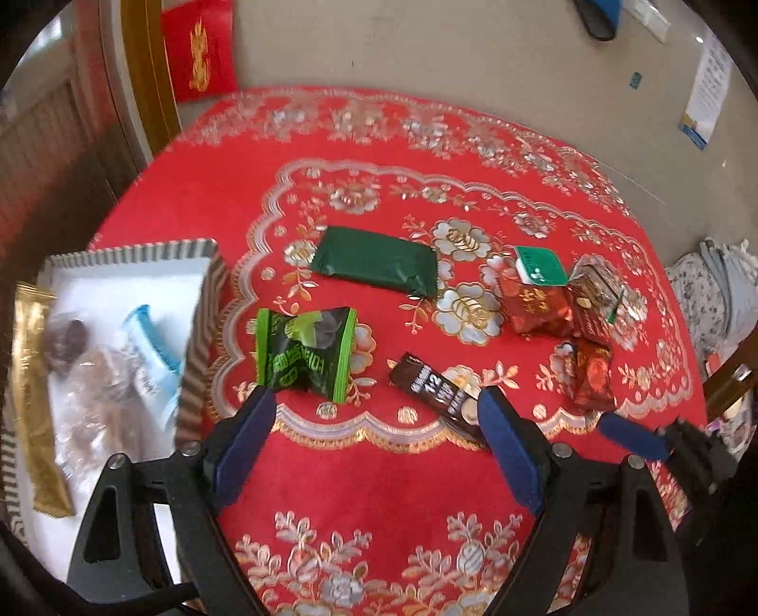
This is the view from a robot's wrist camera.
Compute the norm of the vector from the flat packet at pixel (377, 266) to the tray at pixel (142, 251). 7.4 inches
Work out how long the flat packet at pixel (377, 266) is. 3.8 inches
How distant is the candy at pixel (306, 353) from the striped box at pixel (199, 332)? 2.7 inches
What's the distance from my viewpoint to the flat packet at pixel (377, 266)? 8.5 inches
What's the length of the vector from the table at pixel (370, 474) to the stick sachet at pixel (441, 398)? 2.5 inches
